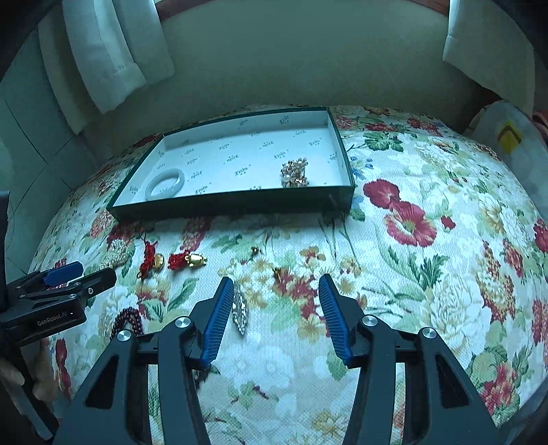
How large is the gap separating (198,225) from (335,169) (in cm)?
18.0

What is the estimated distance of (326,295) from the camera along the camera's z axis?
0.104 metres

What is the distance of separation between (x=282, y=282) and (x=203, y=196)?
0.116 m

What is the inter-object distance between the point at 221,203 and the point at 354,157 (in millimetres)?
188

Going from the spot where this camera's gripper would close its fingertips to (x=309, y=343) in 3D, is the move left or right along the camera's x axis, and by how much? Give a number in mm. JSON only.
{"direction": "right", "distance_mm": 24}

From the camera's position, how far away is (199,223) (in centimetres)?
23.1

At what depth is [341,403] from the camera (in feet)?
0.346

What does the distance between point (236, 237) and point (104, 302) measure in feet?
0.619

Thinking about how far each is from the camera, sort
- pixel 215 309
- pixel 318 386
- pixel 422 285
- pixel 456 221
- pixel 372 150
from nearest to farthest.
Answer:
1. pixel 215 309
2. pixel 318 386
3. pixel 422 285
4. pixel 456 221
5. pixel 372 150

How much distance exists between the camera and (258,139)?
0.325m

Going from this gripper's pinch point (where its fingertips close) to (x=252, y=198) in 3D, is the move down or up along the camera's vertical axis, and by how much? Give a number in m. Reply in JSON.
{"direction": "up", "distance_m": 0.067}

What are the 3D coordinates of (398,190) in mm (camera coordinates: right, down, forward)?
(145, -46, 217)

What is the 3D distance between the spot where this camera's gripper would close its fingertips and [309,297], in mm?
45

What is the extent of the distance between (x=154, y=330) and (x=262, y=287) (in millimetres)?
115

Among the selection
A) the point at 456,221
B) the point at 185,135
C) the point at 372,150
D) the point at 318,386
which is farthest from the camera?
the point at 185,135

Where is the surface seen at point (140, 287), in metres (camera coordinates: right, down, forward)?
(-0.148, 0.063, 0.187)

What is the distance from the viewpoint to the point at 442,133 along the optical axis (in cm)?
31.9

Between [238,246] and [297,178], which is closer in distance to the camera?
[238,246]

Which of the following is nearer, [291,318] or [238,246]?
[291,318]

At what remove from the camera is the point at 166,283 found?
0.613 ft

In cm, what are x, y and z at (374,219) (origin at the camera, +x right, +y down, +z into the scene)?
(10.0, -0.9, 19.8)

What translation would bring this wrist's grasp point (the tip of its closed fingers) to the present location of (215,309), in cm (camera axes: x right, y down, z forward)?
(-2.9, 0.0, -4.1)

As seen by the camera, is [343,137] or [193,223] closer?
[193,223]

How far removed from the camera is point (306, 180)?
238 mm

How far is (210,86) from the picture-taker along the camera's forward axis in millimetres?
460

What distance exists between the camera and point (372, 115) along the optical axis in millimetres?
390

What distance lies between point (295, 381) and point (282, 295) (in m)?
0.072
